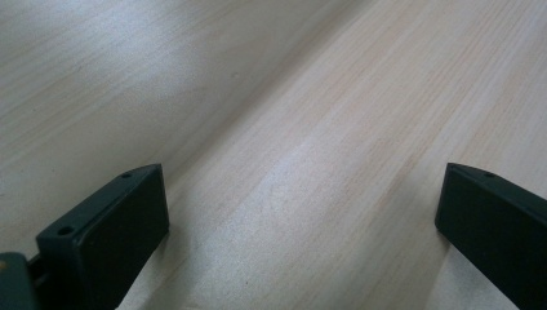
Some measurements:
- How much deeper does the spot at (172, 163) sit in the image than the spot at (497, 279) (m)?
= 0.055
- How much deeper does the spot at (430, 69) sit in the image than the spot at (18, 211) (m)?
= 0.031
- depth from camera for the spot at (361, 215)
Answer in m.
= 0.121
